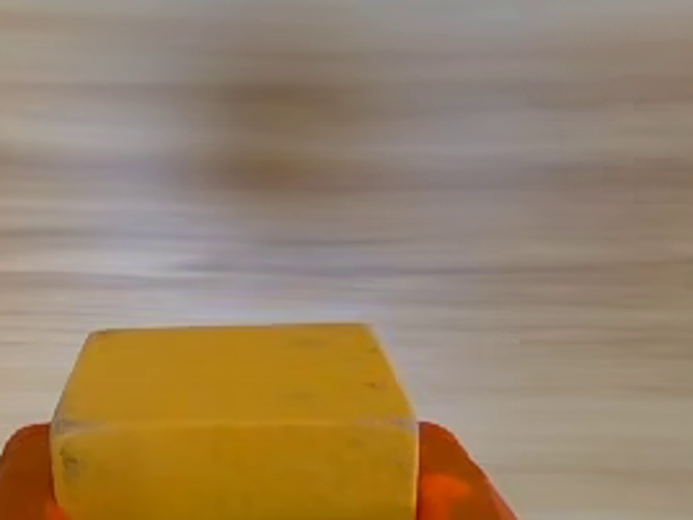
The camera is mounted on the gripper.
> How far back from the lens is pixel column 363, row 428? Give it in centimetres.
11.7 cm
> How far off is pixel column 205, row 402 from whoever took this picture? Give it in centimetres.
12.0 cm
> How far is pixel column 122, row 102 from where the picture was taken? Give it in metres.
0.238 m
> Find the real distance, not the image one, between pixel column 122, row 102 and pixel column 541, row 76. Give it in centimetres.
9.5 cm
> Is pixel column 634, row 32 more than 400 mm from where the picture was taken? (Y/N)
N
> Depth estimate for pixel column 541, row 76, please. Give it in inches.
9.6 in
